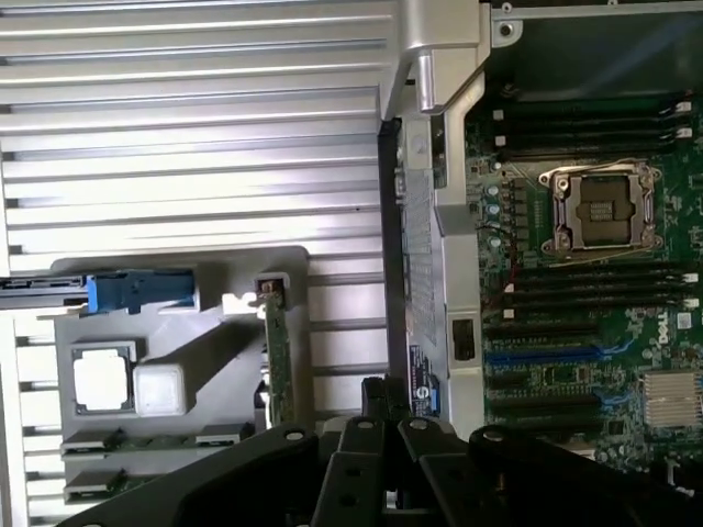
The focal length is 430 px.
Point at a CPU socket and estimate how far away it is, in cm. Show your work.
Position in the image: (604, 202)
Edges: (553, 212), (654, 207)
Apparent span = √((654 − 553)² + (212 − 207)²) = 101 px
Physical span ≈ 8.4 cm
Depth = focal length × physical span ÷ apparent span = 430 × 8.4 ÷ 101 = 35.8 cm
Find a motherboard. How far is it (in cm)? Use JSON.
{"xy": [584, 192], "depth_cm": 34.9}
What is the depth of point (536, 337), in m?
0.35
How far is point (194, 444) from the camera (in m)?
0.35
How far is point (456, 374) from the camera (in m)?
0.20
